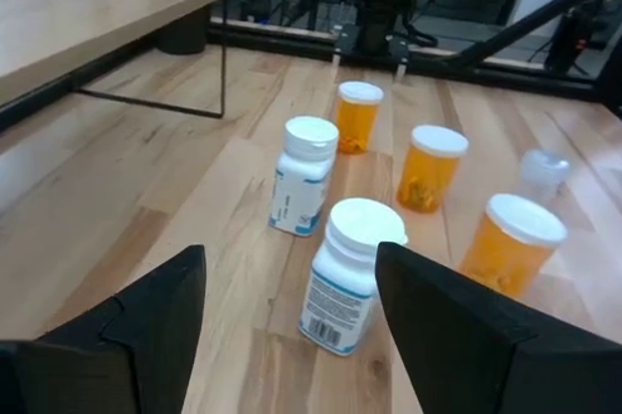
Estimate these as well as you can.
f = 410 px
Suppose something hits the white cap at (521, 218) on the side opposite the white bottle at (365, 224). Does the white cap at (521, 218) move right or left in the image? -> Left.
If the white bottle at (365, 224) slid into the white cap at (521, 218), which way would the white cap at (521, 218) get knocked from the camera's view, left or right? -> Right.
